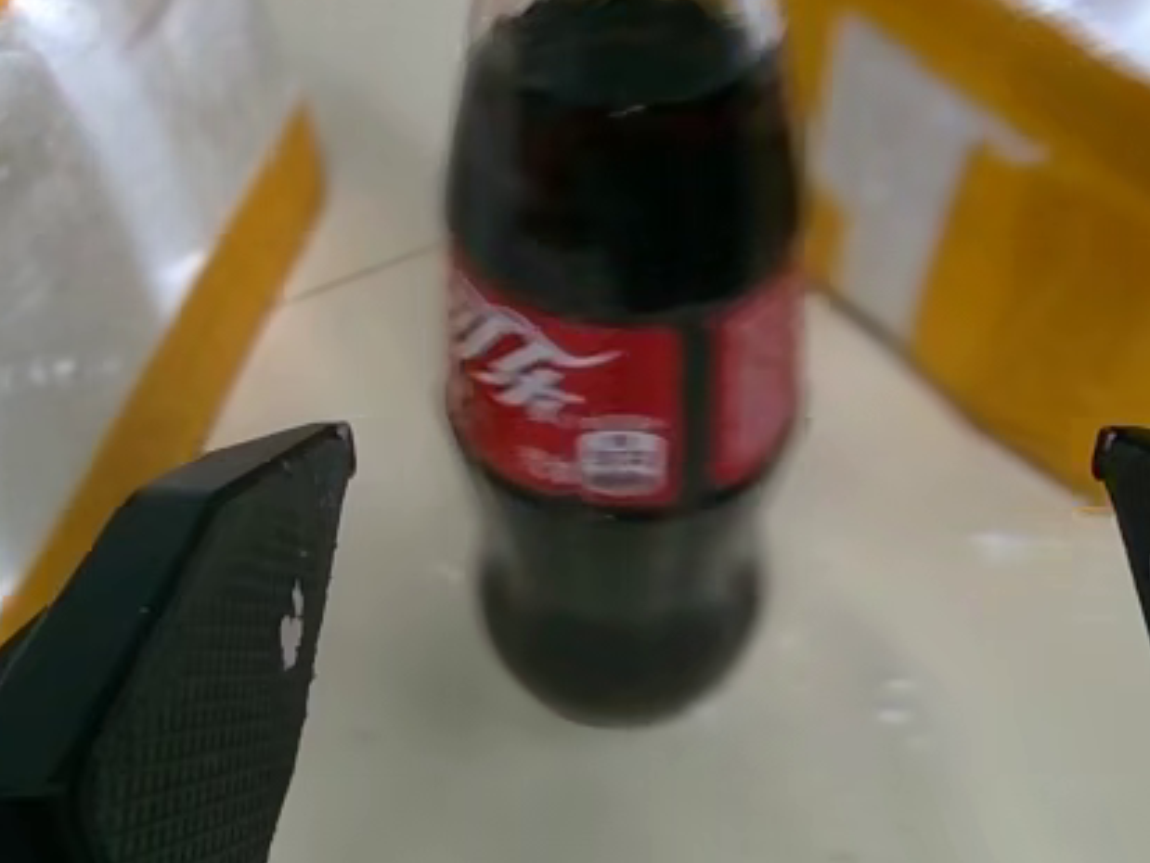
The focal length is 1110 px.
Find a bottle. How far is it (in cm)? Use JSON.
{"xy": [622, 171], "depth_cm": 13.2}
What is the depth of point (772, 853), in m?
0.19
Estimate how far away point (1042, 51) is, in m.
0.19
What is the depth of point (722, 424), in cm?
15.6
